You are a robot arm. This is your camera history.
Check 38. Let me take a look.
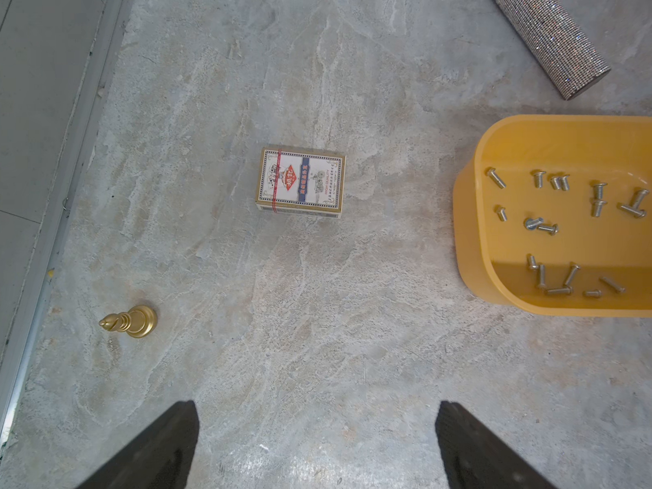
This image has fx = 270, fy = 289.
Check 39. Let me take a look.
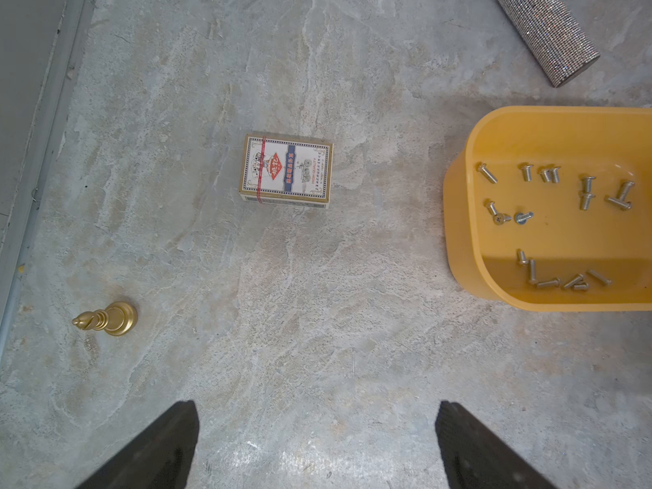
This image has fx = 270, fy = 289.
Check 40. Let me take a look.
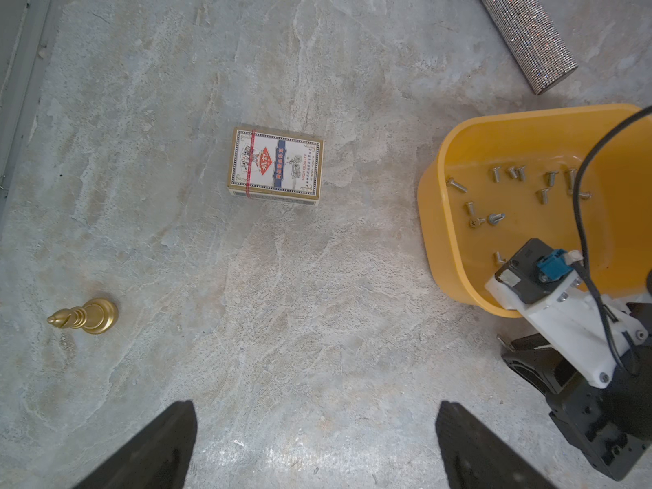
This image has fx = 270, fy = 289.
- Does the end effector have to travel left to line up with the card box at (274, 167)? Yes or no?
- yes
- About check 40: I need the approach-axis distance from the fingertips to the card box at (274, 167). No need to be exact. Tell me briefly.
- 0.20 meters along the approach axis.
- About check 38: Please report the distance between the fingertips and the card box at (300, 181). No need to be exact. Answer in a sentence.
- The gap is 0.22 meters.
